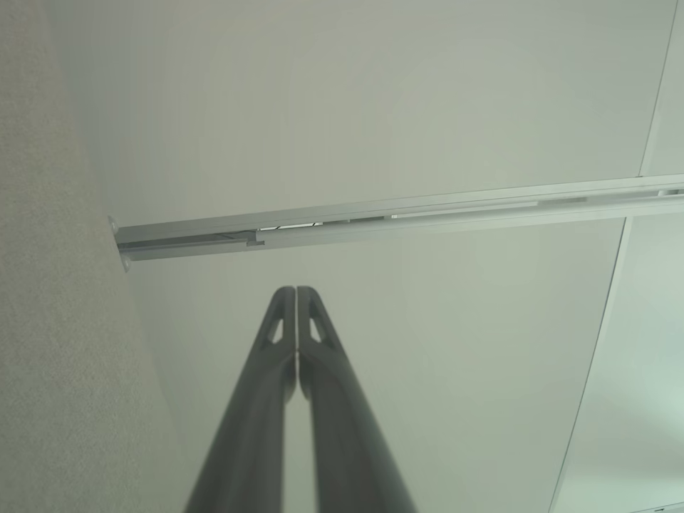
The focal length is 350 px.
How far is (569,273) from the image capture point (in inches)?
29.14

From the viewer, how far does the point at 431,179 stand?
2.059ft

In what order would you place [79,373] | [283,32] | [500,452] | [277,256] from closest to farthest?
[79,373] < [283,32] < [277,256] < [500,452]

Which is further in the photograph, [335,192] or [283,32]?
[335,192]

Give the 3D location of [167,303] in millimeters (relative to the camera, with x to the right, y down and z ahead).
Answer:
(-347, 95, 668)

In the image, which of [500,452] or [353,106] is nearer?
[353,106]

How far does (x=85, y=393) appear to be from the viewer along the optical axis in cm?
22.5

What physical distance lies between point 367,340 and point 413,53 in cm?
53.2

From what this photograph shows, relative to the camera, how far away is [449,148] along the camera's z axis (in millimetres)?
608

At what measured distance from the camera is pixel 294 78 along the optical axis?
53.3cm

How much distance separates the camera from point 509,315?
763 millimetres

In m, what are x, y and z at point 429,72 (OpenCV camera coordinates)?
(0.136, -0.286, 0.556)

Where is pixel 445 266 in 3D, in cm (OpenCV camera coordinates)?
(19.7, 2.1, 70.4)

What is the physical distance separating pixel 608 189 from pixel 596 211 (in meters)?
0.04

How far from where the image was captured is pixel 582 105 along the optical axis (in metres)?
0.61

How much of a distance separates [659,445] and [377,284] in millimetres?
951

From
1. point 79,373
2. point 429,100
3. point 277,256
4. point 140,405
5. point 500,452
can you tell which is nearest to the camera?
point 79,373

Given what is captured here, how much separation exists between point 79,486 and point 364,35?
61.0 centimetres

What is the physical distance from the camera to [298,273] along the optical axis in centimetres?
67.7

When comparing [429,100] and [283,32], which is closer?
[283,32]

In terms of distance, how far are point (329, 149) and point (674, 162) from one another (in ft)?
2.07

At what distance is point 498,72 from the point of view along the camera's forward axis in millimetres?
569

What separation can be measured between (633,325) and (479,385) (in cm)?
36.2
